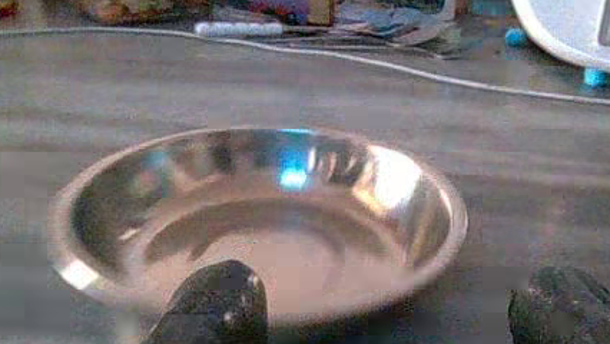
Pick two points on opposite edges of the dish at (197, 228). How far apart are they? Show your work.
True size ≈ 13.4 cm
Edge pixels: (49, 222), (464, 239)
Size in the image = sqrt((464 - 49)^2 + (239 - 222)^2) = 415 px
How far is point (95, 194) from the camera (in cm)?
21.3
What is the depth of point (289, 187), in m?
0.252
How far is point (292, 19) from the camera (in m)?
0.561
